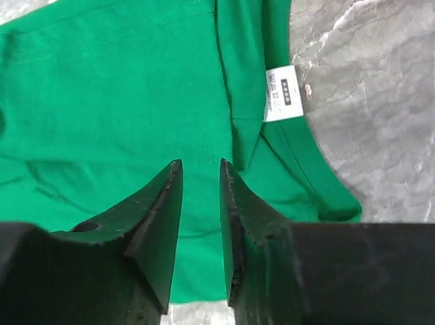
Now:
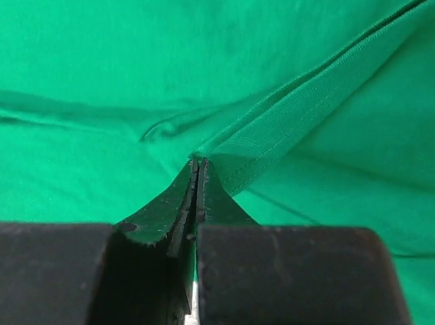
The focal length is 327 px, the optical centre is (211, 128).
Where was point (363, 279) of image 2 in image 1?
on the gripper
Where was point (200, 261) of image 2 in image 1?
on the gripper
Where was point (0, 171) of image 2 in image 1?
out of view
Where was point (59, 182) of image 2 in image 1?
out of view
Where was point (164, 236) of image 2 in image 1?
on the gripper
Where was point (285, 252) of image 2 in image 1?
on the gripper
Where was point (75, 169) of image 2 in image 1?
out of view
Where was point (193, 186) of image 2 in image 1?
on the gripper
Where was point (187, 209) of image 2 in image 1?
on the gripper
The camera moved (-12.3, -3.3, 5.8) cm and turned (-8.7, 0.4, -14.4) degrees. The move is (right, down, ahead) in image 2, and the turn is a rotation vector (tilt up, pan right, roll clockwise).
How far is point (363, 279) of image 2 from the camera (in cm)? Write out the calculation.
Match in image 1: it moves with the camera, so can't triangulate
Estimated depth ≈ 3.0 cm
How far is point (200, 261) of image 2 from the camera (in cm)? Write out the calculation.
Match in image 1: it moves with the camera, so can't triangulate
Estimated depth ≈ 3.2 cm
